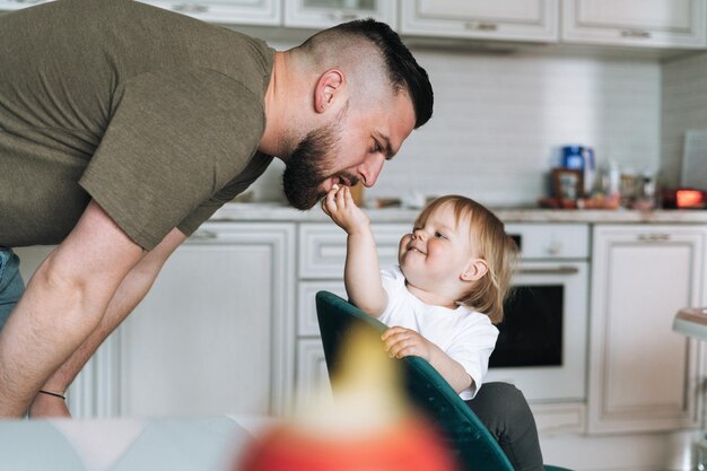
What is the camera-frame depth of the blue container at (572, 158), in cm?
330.9
